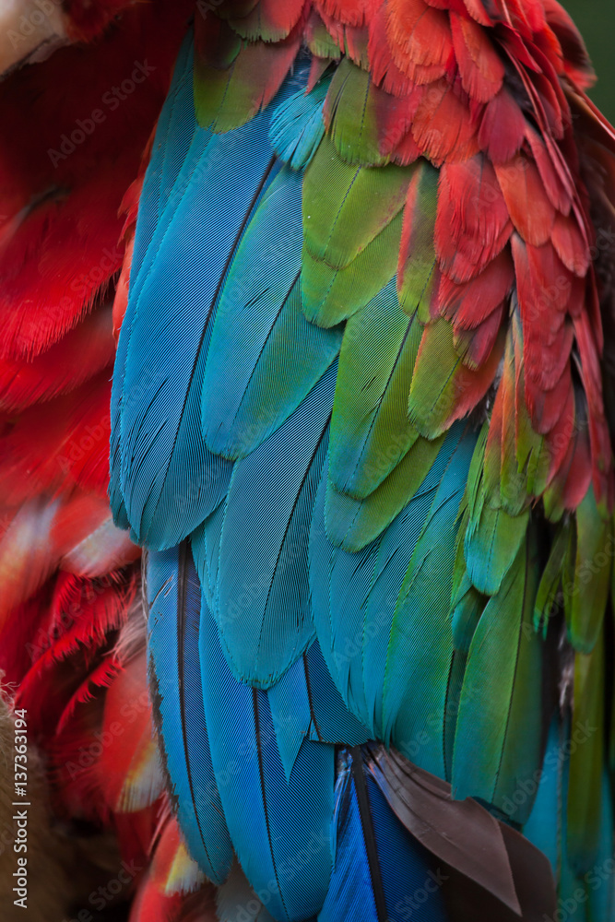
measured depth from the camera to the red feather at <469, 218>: 304 mm
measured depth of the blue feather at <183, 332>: 311 mm
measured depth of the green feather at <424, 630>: 306 mm
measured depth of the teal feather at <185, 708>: 309 mm
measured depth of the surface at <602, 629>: 327 mm
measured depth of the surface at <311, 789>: 303 mm
